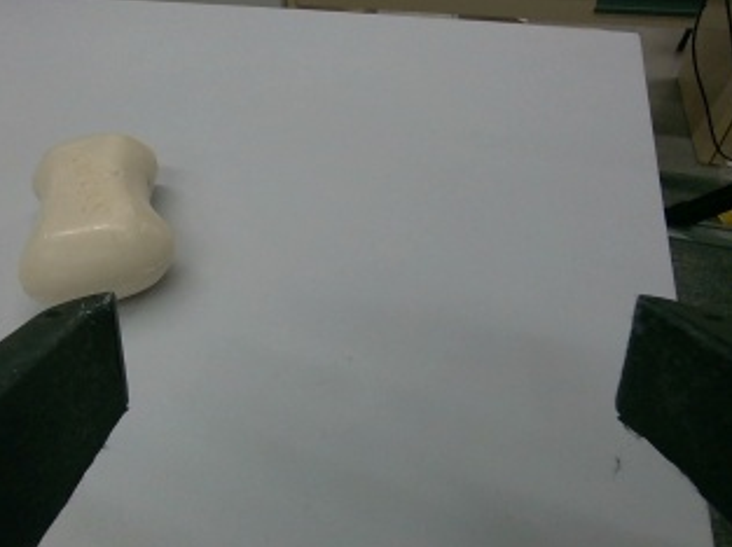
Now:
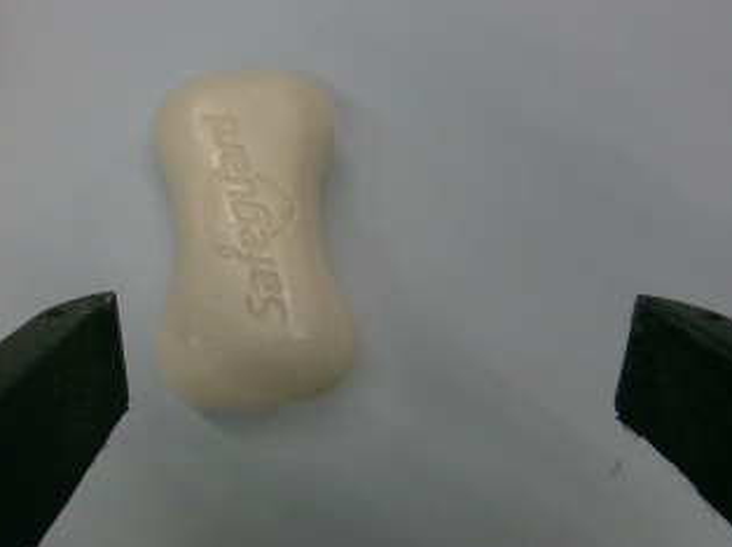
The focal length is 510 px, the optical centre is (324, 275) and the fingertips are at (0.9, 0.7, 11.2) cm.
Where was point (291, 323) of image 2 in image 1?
[112, 212]
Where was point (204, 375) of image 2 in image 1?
[48, 258]
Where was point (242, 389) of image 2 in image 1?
[78, 264]
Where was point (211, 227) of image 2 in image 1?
[61, 188]
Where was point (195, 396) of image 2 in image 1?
[40, 280]
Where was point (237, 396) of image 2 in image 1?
[76, 272]
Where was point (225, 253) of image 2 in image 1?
[70, 195]
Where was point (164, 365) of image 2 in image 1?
[19, 268]
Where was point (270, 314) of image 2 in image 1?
[98, 210]
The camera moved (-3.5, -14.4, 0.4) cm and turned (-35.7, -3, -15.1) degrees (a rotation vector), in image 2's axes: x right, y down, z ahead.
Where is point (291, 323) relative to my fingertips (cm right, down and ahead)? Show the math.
In image 1: (112, 212)
Lens distortion: small
Without the rotation = (112, 212) rotated by (35.7, 3, 15.1) degrees = (152, -268)
Parallax in y = -268 − 323 = -591 px
Pixels from centre = -268 − 275 = -543 px
Depth = (focal length × move down − pixels from centre × move ahead) ÷ parallax = (510 × (-14.4) − (-543) × 0.4) ÷ (-591) = (-7344 − (-217.2)) ÷ (-591) = -7126.8 ÷ (-591) = 12.1 cm
Right of the camera = (x − centre x) × depth ÷ focal length = (291 − 324) × 12.1 ÷ 510 = -0.8 cm
Down from the camera = (y − centre y) × depth ÷ focal length = (323 − 275) × 12.1 ÷ 510 = 1.1 cm
From the fingertips = (right, down, depth) − fingertips = (-0.8, 1.1, 12.1) − (0.9, 0.7, 11.2) = (-1.7, 0.4, 0.9) cm
Between the fingers? maybe
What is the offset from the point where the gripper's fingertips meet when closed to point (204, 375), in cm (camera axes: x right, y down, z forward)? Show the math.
In image 1: (48, 258)
Lens distortion: small
Without the rotation = (48, 258) rotated by (35.7, 3, 15.1) degrees = (69, -209)
Parallax in y = -209 − 375 = -584 px
Pixels from centre = -209 − 275 = -484 px
Depth = (focal length × move down − pixels from centre × move ahead) ÷ parallax = (510 × (-14.4) − (-484) × 0.4) ÷ (-584) = (-7344 − (-193.6)) ÷ (-584) = -7150.4 ÷ (-584) = 12.2 cm
Right of the camera = (x − centre x) × depth ÷ focal length = (204 − 324) × 12.2 ÷ 510 = -2.9 cm
Down from the camera = (y − centre y) × depth ÷ focal length = (375 − 275) × 12.2 ÷ 510 = 2.4 cm
From the fingertips = (right, down, depth) − fingertips = (-2.9, 2.4, 12.2) − (0.9, 0.7, 11.2) = (-3.8, 1.7, 1.0) cm
Between the fingers? no
